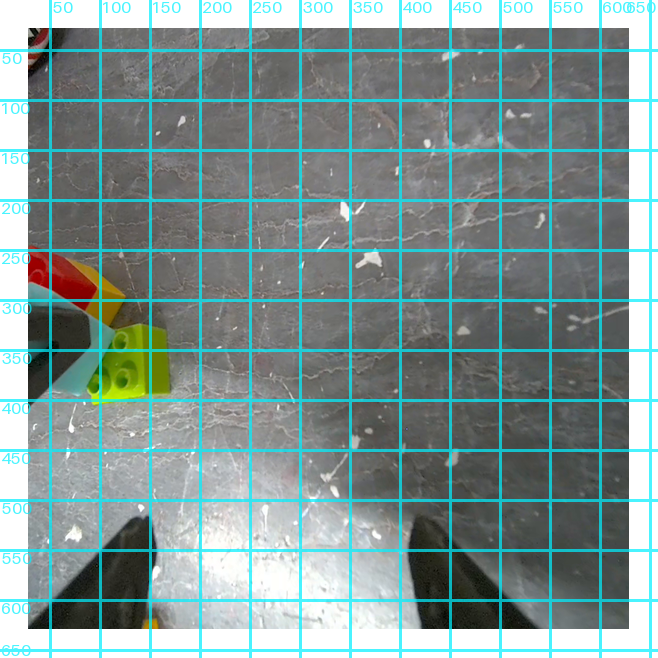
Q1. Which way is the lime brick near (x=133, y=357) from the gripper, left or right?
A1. Left.

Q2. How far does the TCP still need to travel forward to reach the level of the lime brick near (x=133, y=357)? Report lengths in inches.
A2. ~3.1 inches.

